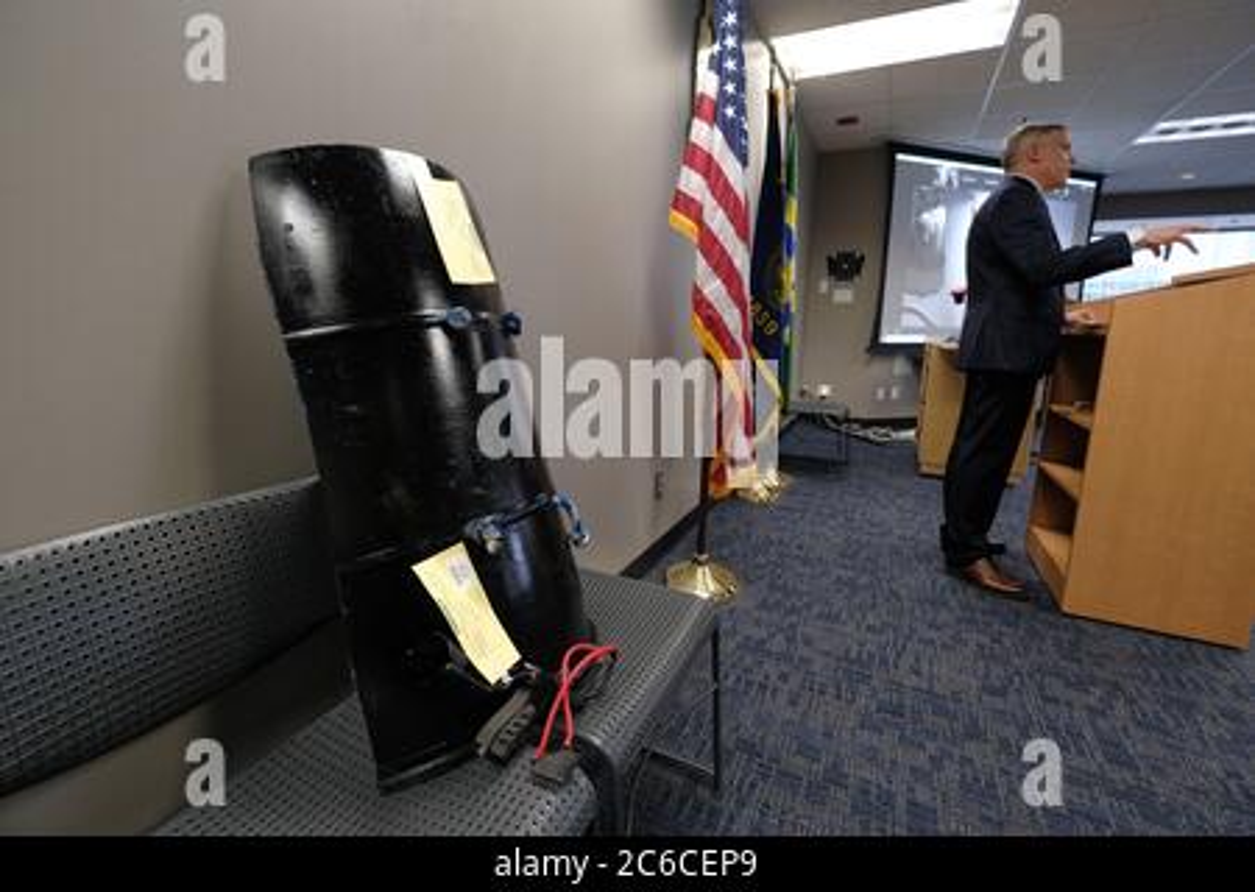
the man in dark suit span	1.58 meters.
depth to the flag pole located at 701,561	2.55 meters.
